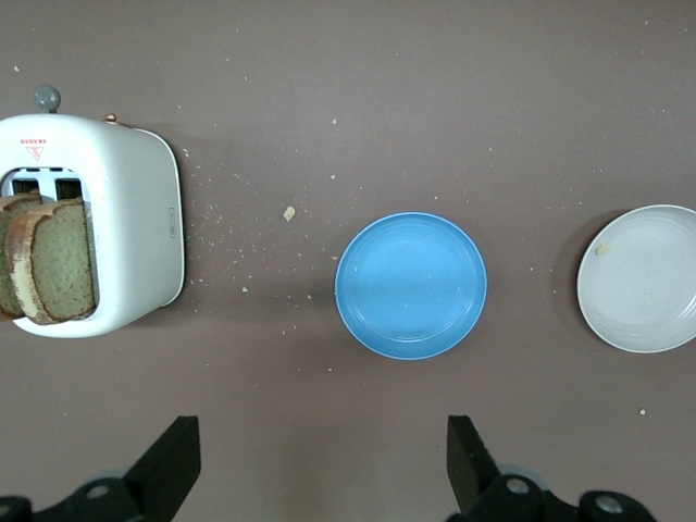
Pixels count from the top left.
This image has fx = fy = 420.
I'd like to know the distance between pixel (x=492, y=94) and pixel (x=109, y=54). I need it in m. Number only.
0.489
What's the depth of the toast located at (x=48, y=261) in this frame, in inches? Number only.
14.2
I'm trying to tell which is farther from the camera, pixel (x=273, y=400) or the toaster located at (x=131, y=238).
pixel (x=273, y=400)
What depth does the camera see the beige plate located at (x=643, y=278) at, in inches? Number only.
21.8
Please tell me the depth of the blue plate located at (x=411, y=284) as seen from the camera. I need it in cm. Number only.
57.1
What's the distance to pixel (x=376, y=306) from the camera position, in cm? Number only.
57.6
